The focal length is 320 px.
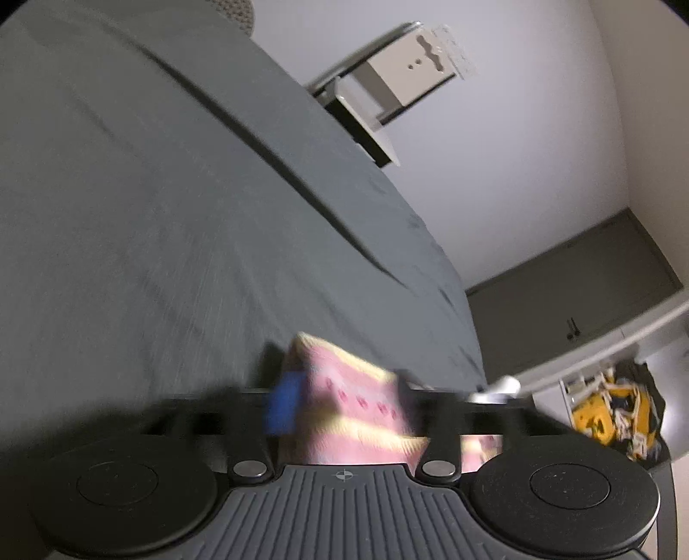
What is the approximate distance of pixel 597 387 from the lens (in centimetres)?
155.2

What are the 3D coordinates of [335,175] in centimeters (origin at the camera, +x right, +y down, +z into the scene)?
(-0.9, -15.7, 39.6)

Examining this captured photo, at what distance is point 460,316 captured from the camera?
0.64 metres

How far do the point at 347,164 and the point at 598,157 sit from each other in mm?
2454

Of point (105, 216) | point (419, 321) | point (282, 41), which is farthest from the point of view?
point (282, 41)

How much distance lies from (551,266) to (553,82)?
1.62m

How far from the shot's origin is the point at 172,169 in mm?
184

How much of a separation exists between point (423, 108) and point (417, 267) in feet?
4.73

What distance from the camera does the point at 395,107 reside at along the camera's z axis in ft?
4.81

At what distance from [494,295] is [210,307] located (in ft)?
9.46

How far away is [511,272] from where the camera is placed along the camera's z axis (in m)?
2.67

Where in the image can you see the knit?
(344,413)

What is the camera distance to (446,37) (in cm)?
118.3

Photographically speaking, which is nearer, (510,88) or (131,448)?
(131,448)

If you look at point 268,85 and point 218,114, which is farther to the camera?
point 268,85

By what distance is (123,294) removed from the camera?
13.1 centimetres

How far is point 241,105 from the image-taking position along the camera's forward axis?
28.4 cm

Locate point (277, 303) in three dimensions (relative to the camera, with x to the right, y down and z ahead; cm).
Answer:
(-4.5, 0.4, 22.3)
